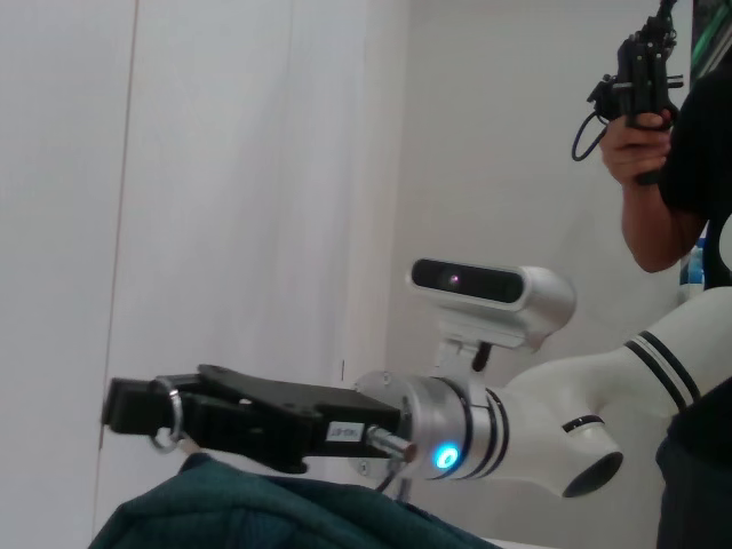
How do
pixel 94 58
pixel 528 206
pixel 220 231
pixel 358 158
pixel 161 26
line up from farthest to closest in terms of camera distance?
1. pixel 528 206
2. pixel 358 158
3. pixel 220 231
4. pixel 161 26
5. pixel 94 58

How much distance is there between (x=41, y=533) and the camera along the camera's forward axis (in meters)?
0.580

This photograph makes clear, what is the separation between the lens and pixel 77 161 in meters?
0.592

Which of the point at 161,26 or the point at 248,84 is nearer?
the point at 161,26

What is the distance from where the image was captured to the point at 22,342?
1.788 feet

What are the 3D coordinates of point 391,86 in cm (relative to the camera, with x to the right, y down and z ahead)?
(7.3, -42.1, 153.7)

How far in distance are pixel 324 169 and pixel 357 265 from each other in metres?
0.273

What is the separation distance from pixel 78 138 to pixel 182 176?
6.38 inches

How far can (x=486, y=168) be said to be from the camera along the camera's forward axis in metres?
1.576

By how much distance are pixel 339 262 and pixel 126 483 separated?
0.645m

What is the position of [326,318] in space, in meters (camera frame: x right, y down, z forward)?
(-0.056, 0.071, 1.208)

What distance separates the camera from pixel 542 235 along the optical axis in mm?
1533

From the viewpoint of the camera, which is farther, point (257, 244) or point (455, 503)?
point (455, 503)

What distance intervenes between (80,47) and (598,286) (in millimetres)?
1191

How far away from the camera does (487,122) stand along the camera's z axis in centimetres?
157.7

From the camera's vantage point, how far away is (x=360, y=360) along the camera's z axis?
1.424 metres

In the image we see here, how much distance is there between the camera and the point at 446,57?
1.611m

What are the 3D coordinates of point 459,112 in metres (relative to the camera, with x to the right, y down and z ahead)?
(0.230, -0.378, 1.598)

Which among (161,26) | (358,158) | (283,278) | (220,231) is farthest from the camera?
(358,158)

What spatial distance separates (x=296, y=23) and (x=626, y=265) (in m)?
0.871

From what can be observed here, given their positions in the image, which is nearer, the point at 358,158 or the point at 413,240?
the point at 358,158

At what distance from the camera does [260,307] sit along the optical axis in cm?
95.1

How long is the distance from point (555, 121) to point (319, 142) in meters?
0.645
